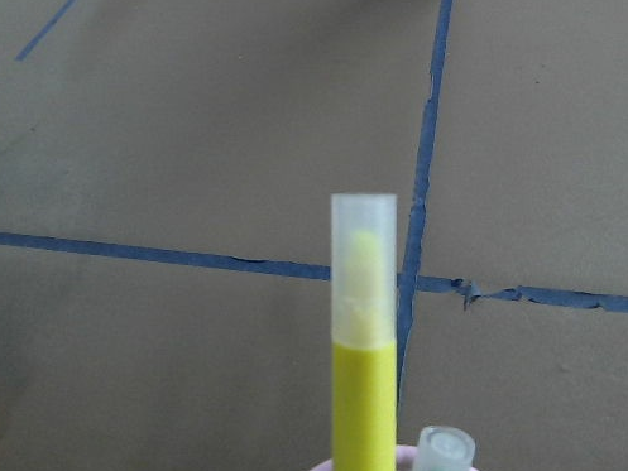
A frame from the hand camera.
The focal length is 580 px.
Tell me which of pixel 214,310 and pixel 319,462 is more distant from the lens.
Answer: Farther: pixel 214,310
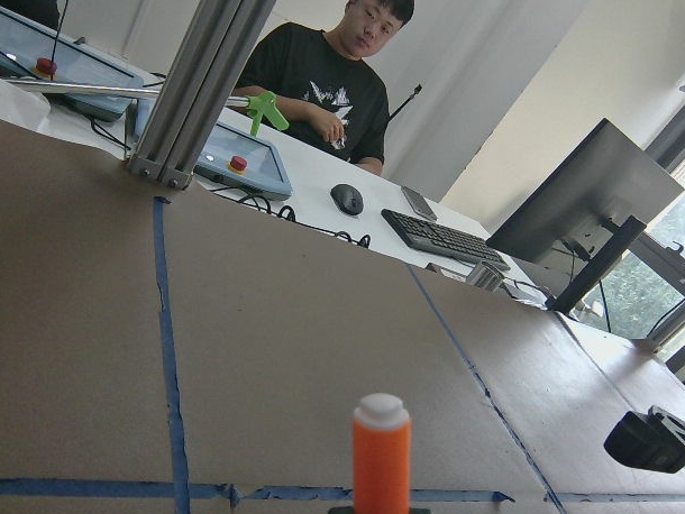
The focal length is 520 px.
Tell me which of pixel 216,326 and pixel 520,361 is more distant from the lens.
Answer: Farther: pixel 520,361
